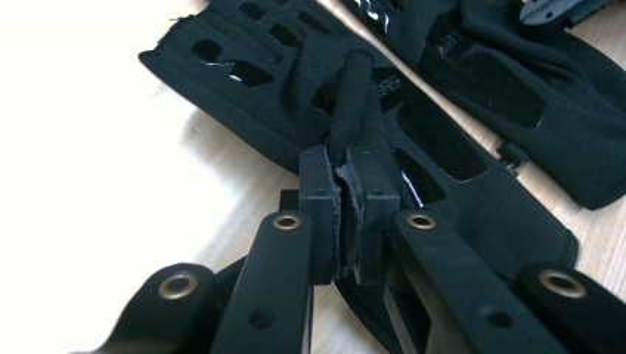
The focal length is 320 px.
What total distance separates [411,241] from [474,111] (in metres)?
0.136

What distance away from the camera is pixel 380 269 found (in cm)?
8.4

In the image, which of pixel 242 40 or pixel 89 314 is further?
pixel 242 40

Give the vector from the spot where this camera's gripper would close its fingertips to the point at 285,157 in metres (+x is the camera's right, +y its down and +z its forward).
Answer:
(-0.020, -0.009, 0.006)

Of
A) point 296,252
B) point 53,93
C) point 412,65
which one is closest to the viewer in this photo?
point 296,252

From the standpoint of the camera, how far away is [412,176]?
134 millimetres

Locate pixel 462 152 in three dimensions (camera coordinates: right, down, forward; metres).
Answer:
(0.070, -0.011, 0.149)

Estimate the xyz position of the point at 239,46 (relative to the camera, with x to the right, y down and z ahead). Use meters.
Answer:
(-0.034, -0.060, 0.146)

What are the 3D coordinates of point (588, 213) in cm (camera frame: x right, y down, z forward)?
(13.9, 1.8, 16.0)

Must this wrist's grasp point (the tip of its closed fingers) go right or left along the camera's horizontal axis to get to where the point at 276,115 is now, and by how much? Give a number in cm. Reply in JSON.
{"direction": "left", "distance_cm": 2.4}

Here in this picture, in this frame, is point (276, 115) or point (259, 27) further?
point (259, 27)

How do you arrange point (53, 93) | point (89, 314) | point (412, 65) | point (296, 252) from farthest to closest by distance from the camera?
point (412, 65) > point (53, 93) > point (89, 314) > point (296, 252)

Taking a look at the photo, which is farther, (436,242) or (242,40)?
(242,40)

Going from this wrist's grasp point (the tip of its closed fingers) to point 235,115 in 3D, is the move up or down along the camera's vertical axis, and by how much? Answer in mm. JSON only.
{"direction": "up", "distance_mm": 25}

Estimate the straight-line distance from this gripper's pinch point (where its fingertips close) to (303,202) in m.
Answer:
0.033

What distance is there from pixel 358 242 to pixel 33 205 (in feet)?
0.420

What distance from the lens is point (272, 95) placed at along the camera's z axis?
0.437 ft

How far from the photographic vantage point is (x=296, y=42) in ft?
0.510

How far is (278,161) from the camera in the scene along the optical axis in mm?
119

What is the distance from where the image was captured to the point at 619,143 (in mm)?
175

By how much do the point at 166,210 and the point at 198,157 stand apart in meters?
0.026

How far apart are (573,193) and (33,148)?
0.833 ft

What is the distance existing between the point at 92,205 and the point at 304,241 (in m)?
0.104

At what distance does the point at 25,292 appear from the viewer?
0.113 metres

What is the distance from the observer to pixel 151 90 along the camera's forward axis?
0.492 feet

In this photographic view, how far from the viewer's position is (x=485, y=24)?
0.187m

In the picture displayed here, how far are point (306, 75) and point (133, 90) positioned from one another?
8.2cm
